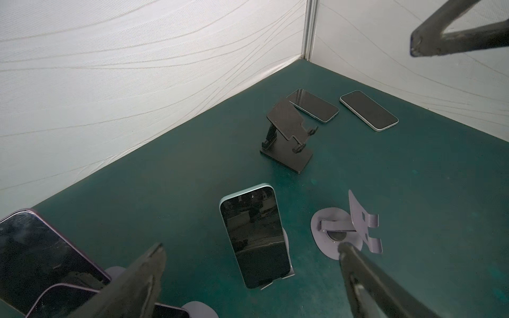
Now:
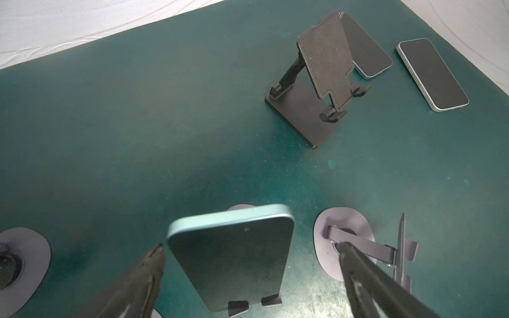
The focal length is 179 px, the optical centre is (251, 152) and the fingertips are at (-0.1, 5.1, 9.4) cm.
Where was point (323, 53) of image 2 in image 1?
[283, 117]
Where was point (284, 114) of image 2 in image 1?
[273, 156]
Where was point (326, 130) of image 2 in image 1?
[304, 160]
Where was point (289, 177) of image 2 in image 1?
[286, 196]
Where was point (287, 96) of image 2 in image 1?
[274, 146]
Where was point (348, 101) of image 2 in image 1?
[307, 138]
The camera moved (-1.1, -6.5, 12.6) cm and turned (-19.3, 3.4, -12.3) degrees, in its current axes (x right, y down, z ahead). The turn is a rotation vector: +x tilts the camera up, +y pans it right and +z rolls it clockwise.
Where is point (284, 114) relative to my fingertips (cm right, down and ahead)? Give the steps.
Same point in image 1: (273, 156)
Lens distortion: small, but non-square pixels can throw off triangulation
Estimated depth ≈ 28.5 cm
Right of the camera ≈ 5.2 cm
Down from the camera ≈ -5.7 cm
From the fingertips = (right, down, depth) - fingertips = (5.2, -5.7, 28.5) - (-0.1, 5.1, 9.4) = (5.3, -10.8, 19.1) cm
Between the fingers? no
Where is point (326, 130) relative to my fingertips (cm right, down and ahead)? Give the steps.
Same point in image 1: (304, 160)
Lens distortion: small
Without the rotation = (304, 160) rotated by (19.3, -3.4, 12.3) degrees = (298, 109)
Parallax in x = 298 - 326 = -28 px
Pixels from centre = 298 - 251 = 47 px
Depth = (focal length · move right - pixels from centre · move ahead) / parallax = (179 · (-1.1) - 47 · 12.6) / (-28) = (-196.9 - 592.2) / (-28) = -789.1 / (-28) = 28.2 cm
Right of the camera ≈ 11.9 cm
Down from the camera ≈ -3.2 cm
From the fingertips = (right, down, depth) - fingertips = (11.9, -3.2, 28.2) - (-0.1, 5.1, 9.4) = (12.0, -8.3, 18.8) cm
Between the fingers? no
